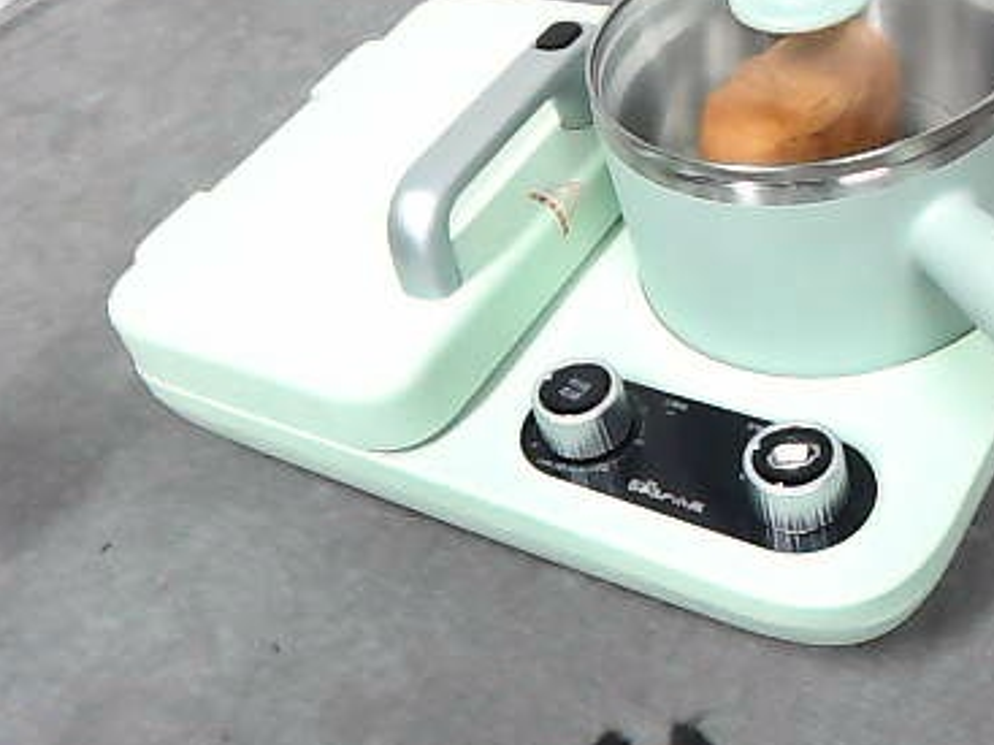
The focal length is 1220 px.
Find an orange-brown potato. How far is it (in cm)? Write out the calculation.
Position in the image: (819, 96)
Edges: (702, 124), (901, 74)
Size in the image = sqrt((901 - 702)^2 + (124 - 74)^2) = 205 px
True size: about 6.9 cm
Distance from the camera = focal length * true size / size in the image = 1220 * 6.9 / 205 = 41.1 cm
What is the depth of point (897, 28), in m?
0.42
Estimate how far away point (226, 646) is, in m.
0.49
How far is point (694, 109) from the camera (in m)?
0.44
